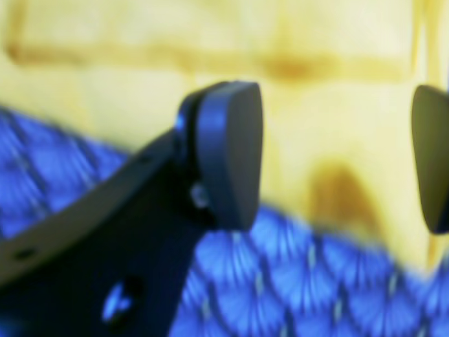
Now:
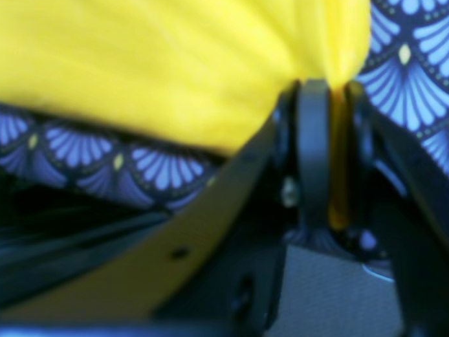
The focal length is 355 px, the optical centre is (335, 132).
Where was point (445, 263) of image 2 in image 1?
on the gripper
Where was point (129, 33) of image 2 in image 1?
out of view
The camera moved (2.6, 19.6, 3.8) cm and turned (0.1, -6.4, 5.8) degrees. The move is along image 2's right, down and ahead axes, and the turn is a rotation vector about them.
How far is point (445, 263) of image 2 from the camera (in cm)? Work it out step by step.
Match in image 1: it moves with the camera, so can't triangulate
Depth ≈ 6.0 cm
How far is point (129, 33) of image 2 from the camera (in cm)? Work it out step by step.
Match in image 1: out of view, so can't triangulate
Depth ≈ 12.0 cm
